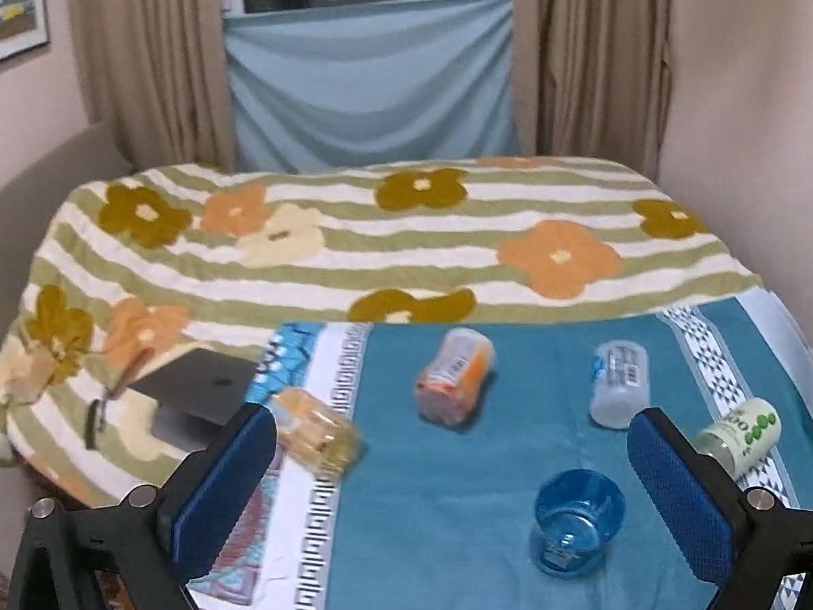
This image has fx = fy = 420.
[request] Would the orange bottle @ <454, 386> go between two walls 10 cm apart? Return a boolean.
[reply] True
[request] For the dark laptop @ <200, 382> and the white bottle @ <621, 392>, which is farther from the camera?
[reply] Probably the dark laptop.
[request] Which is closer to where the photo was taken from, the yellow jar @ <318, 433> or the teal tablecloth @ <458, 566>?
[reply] the teal tablecloth
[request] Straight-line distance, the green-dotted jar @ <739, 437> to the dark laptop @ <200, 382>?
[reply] Approximately 74.5 cm.
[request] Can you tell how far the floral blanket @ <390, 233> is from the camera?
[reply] Roughly 102.4 cm from the viewpoint.
